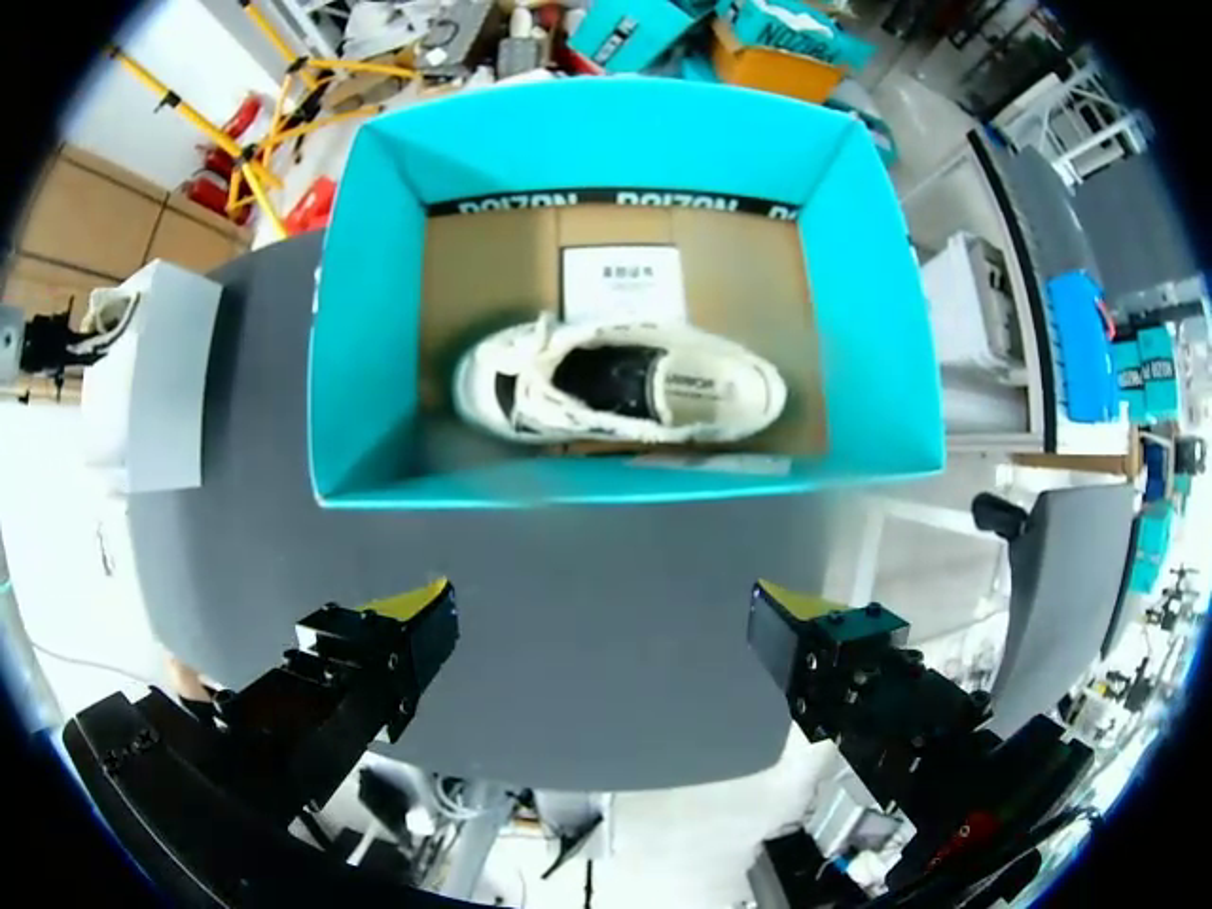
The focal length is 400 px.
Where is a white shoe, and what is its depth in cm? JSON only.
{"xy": [540, 383], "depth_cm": 26.3}
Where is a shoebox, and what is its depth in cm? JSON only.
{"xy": [451, 231], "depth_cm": 33.6}
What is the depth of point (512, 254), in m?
0.340
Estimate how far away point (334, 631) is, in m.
0.066
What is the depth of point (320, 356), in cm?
19.6
